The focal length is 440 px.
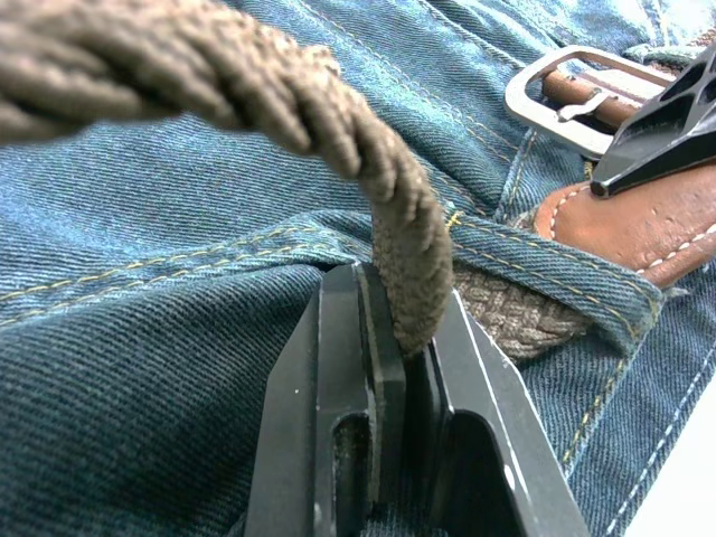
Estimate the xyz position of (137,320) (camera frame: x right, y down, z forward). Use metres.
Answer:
(-0.037, 0.010, 0.074)

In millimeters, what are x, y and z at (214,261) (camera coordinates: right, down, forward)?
(-29, -1, 91)

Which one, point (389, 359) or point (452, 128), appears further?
point (452, 128)

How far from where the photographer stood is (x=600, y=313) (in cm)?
8.7

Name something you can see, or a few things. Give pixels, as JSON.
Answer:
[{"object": "braided belt", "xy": [391, 242]}]

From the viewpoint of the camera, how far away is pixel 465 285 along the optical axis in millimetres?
98

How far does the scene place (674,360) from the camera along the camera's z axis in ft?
0.355

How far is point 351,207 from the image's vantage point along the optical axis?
0.117 m

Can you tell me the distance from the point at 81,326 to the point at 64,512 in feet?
0.092

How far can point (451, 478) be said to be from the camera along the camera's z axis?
59 mm

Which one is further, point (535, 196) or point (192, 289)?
point (535, 196)

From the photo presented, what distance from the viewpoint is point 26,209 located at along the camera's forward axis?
0.098 meters

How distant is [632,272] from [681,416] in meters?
0.041

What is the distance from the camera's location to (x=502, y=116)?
0.458 feet

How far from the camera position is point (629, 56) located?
0.608ft

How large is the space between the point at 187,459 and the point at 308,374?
0.101 ft

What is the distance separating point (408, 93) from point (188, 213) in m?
0.080

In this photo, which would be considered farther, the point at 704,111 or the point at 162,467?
the point at 704,111
